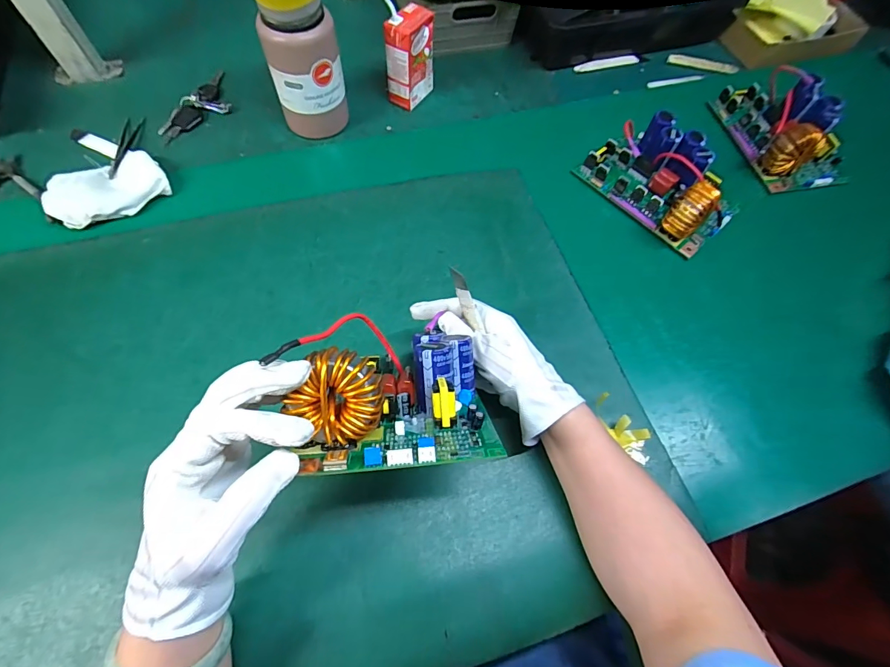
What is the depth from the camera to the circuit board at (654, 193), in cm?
55.3
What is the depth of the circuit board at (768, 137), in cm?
61.3
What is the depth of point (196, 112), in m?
0.591
